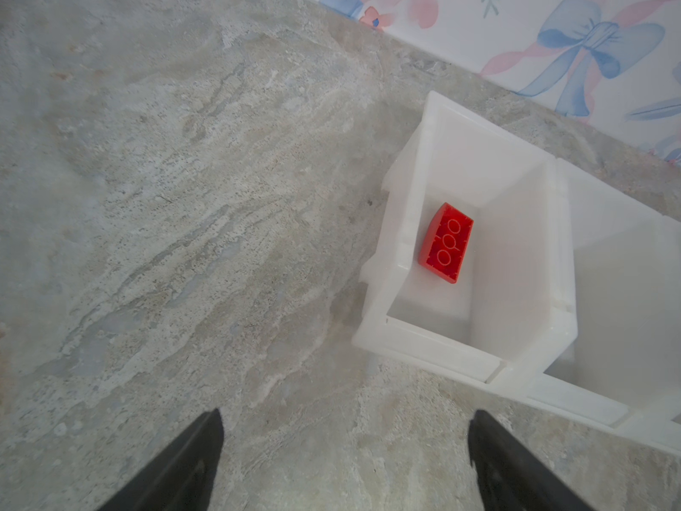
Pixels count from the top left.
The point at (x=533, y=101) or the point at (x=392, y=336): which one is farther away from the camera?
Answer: the point at (x=533, y=101)
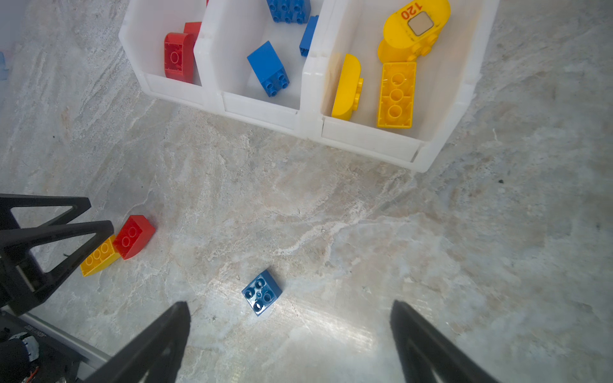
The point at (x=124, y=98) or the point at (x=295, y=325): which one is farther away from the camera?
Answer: the point at (x=124, y=98)
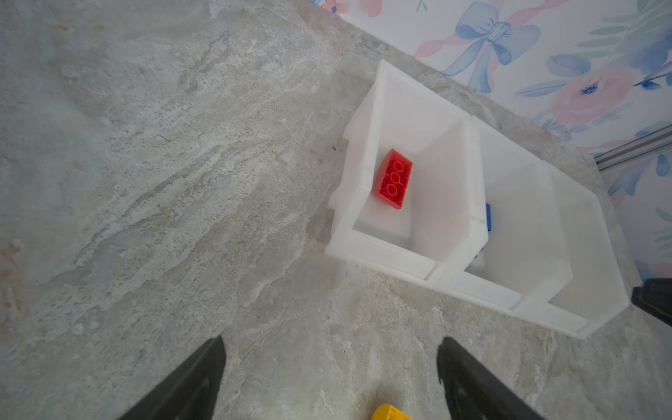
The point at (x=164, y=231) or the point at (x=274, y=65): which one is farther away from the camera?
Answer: the point at (x=274, y=65)
